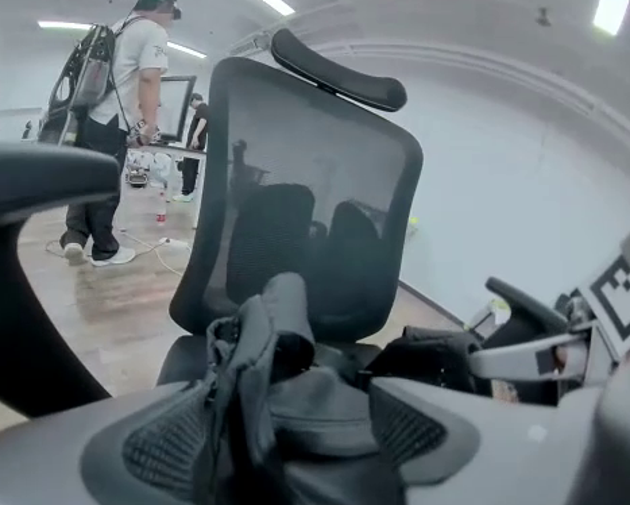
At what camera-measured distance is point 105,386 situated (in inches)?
14.80

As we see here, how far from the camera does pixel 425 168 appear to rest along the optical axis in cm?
232.1

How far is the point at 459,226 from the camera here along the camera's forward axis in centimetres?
213.7

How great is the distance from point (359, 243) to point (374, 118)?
0.326 metres

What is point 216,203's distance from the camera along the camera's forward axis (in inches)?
12.18

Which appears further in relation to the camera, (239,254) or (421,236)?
(421,236)

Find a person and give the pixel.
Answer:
(124, 87)

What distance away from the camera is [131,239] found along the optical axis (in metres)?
1.230

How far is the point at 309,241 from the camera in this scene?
386mm

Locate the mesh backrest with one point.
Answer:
(306, 192)

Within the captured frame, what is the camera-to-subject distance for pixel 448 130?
83.54 inches

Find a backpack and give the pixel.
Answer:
(76, 65)

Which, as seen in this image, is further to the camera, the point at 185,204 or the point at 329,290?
the point at 185,204

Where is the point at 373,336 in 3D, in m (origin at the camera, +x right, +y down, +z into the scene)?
(0.415, 0.573, 1.329)

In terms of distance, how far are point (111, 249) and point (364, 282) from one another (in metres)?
1.492

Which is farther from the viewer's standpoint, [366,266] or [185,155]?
[185,155]

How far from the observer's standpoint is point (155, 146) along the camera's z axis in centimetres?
125.0

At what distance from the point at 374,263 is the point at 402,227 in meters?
0.121

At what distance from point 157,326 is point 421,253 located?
2621 mm

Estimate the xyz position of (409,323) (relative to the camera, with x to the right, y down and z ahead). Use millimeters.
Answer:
(852, 605, 1690)
